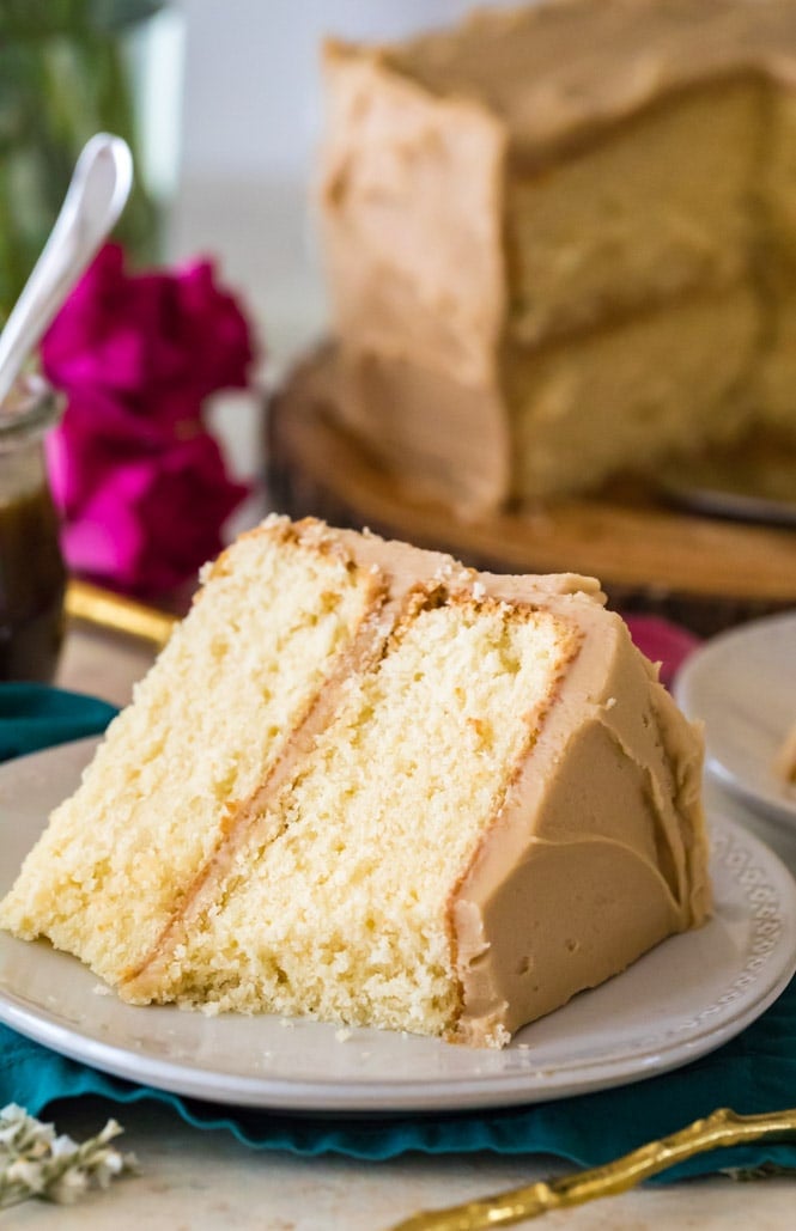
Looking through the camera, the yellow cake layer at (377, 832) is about 503 mm away.
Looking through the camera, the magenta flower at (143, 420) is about 716 mm away.
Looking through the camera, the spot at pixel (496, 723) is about 502 mm away.
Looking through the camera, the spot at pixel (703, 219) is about 895 mm away.
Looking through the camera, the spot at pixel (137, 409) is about 721 mm away.
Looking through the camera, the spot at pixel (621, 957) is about 507 mm away.
